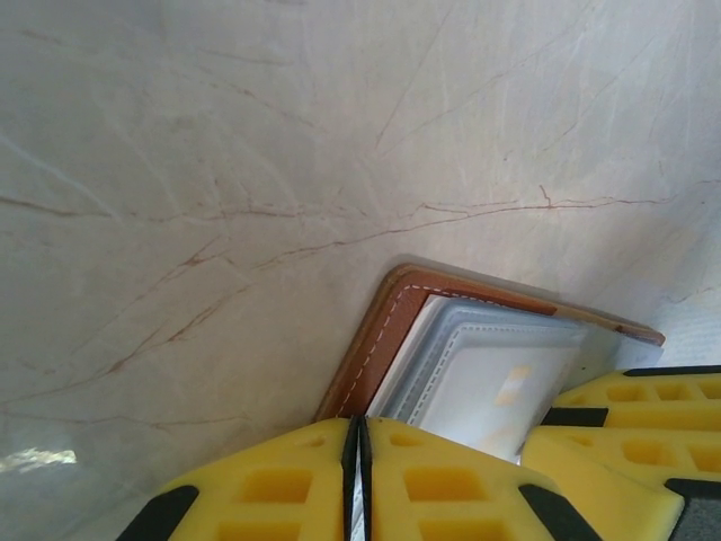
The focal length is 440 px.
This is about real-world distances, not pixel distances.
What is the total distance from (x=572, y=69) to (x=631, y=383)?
0.100 meters

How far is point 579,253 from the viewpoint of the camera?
0.376ft

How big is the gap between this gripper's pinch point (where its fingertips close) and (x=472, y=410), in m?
0.028

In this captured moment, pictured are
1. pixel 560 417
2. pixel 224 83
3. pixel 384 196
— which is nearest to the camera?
pixel 224 83

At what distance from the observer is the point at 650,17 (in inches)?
3.36

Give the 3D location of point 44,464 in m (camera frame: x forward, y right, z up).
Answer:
(0.062, -0.044, -0.027)

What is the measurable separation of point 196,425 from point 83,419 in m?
0.017

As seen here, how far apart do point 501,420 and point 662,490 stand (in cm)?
3.5

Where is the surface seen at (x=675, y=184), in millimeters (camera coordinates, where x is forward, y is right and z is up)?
(126, 92, 25)

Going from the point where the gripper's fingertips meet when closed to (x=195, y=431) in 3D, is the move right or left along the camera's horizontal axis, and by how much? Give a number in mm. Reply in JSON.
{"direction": "left", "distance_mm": 27}

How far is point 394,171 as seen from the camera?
70 mm

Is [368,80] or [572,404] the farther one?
[572,404]

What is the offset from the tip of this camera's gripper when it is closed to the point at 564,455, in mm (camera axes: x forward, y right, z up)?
(19, 53, -12)

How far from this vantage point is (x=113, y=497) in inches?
2.80

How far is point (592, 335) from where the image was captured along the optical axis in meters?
0.125

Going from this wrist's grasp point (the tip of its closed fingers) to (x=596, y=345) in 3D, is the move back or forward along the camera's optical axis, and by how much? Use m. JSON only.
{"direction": "forward", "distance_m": 0.037}

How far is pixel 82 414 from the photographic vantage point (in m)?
0.061

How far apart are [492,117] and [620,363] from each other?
11.4cm

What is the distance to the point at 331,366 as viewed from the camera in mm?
84

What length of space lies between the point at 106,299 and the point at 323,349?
0.038 meters

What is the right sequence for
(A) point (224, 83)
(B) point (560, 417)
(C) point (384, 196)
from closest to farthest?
(A) point (224, 83)
(C) point (384, 196)
(B) point (560, 417)

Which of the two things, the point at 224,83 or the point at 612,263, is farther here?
the point at 612,263

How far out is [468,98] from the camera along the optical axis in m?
0.071

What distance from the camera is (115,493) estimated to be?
0.233 feet

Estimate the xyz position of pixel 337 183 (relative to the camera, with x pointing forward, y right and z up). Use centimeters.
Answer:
(6.6, -0.2, 1.3)

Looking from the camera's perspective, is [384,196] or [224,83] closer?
[224,83]

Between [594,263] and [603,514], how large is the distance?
0.206 feet
